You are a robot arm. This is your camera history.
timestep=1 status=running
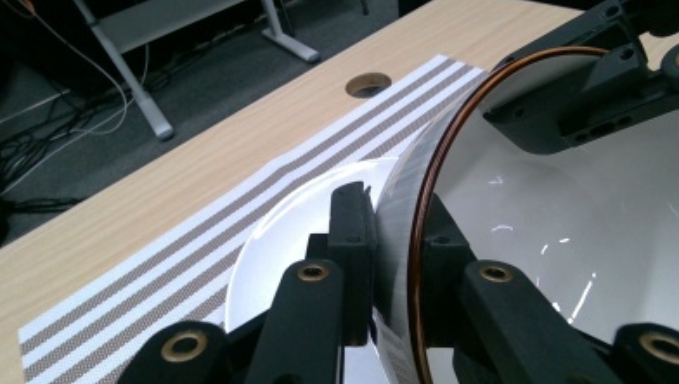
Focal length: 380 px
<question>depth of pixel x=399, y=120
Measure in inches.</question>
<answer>13.8</answer>
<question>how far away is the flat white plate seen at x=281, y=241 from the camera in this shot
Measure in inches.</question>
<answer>10.3</answer>
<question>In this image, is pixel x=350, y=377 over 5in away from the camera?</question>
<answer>yes</answer>
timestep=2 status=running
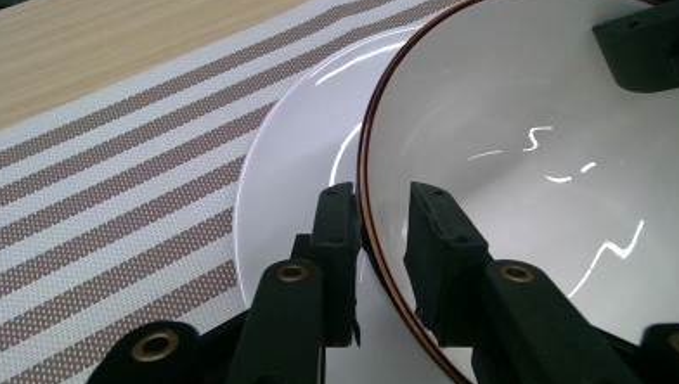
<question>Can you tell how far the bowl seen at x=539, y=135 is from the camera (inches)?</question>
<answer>5.5</answer>
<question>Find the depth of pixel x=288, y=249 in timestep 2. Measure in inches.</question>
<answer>5.9</answer>
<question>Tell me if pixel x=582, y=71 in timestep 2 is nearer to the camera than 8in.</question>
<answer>yes</answer>
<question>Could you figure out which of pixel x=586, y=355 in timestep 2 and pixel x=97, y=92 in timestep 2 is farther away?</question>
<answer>pixel x=97, y=92 in timestep 2</answer>
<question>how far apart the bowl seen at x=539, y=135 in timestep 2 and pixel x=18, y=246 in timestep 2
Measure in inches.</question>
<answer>8.8</answer>
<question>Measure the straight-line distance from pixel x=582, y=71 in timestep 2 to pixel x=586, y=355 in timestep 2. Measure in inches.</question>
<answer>3.8</answer>
